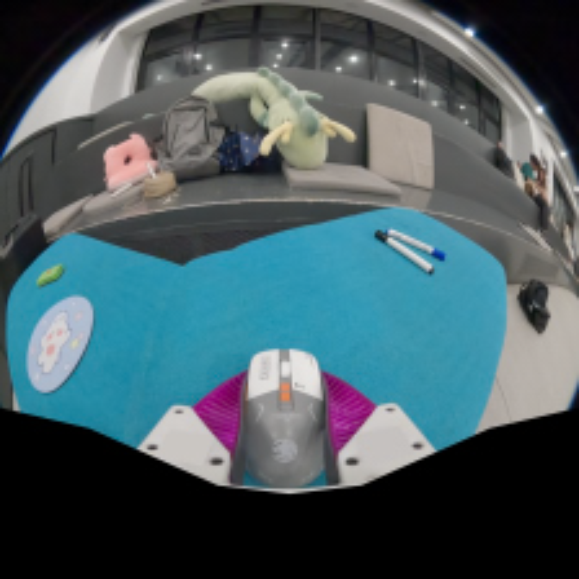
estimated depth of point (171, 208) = 0.600 m
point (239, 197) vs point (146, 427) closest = point (146, 427)
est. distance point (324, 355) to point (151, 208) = 0.713 m
